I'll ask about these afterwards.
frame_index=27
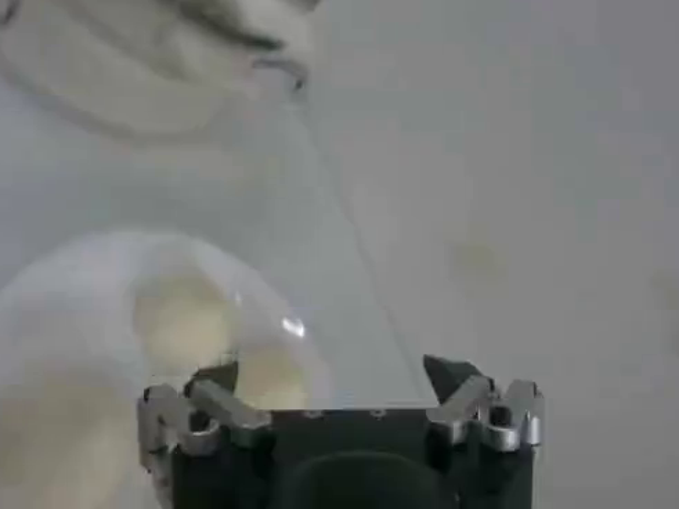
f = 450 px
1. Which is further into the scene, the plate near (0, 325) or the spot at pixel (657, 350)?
The spot at pixel (657, 350)
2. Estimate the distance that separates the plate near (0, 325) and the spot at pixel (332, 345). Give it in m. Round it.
0.35 m
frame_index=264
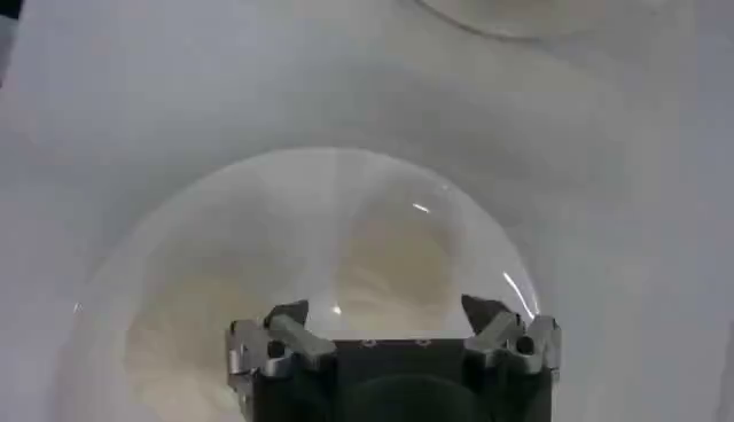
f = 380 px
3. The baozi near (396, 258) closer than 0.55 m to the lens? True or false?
True
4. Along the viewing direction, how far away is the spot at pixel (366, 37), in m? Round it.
0.26 m
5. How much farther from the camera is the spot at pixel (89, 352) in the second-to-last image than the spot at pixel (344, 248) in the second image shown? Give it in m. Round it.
0.05 m
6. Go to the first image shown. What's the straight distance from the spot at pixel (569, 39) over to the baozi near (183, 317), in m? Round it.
0.52 m
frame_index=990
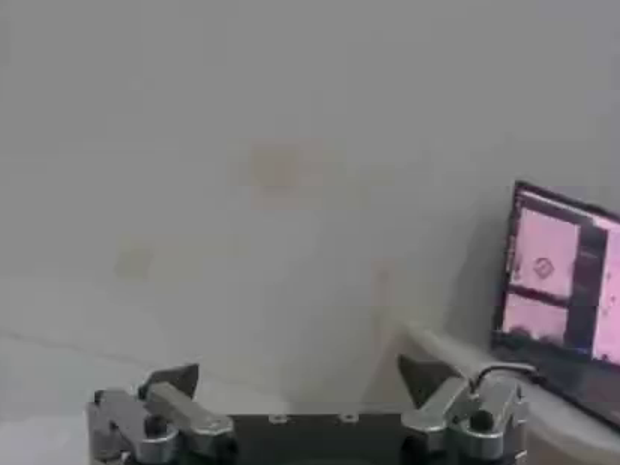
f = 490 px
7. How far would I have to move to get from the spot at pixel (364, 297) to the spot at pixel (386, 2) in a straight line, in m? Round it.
0.44 m
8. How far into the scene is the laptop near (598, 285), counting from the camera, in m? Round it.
0.77 m
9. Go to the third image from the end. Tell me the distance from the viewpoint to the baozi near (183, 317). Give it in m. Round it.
0.38 m
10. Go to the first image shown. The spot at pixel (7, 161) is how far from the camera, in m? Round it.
0.35 m
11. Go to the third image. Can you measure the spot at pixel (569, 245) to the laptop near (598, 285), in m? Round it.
0.08 m
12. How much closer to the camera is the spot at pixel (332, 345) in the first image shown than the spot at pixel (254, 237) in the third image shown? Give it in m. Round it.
0.17 m
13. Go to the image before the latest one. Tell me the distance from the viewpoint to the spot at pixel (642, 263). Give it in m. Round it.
0.32 m
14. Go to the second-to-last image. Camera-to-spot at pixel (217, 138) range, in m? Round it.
0.24 m
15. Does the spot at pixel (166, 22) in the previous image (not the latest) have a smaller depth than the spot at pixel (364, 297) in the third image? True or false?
True
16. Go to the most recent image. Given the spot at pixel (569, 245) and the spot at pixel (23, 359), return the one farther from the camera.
The spot at pixel (569, 245)
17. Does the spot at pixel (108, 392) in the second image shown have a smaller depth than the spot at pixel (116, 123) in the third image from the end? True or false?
True
